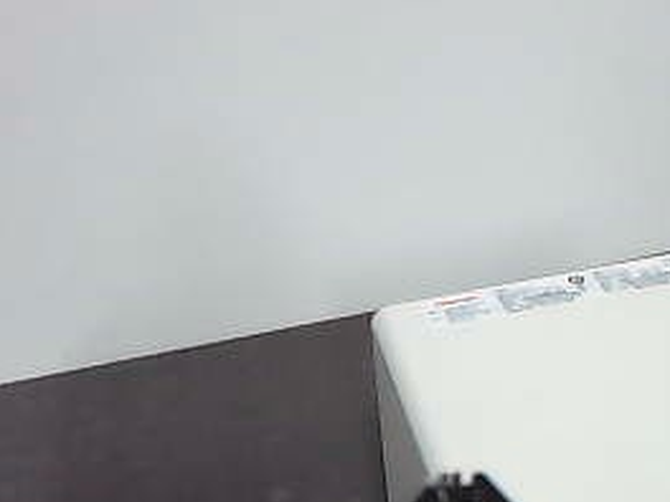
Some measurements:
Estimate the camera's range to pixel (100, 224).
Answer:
0.861 m
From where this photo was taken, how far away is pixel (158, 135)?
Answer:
0.833 m
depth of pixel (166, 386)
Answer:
0.888 m
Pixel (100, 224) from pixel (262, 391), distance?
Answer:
0.170 m
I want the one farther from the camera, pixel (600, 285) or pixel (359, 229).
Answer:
pixel (359, 229)
